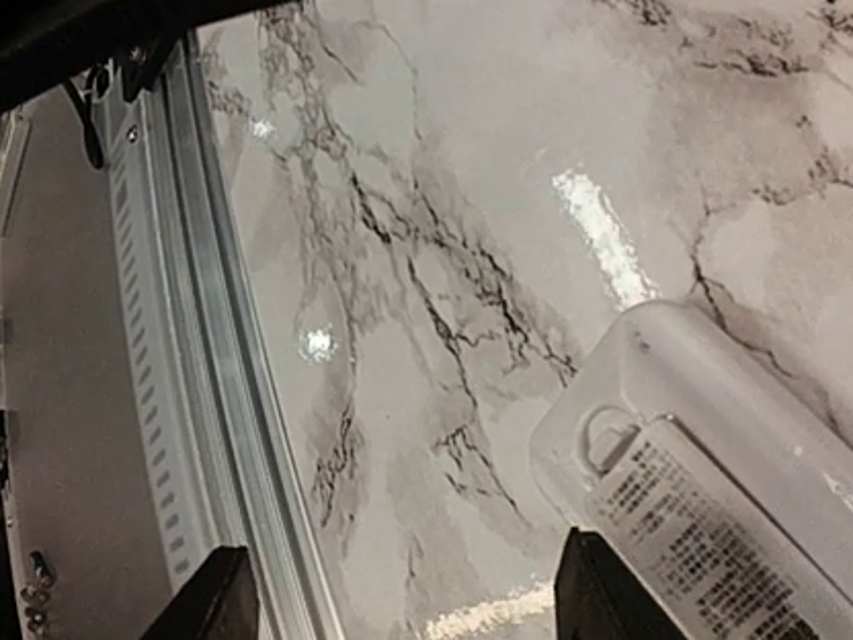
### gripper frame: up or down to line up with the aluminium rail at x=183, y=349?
down

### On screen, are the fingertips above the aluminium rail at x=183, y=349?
no

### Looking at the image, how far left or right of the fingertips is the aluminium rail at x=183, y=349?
left 9.6cm

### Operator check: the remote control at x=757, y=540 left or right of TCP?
right

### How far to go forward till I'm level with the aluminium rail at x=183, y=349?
18.7cm

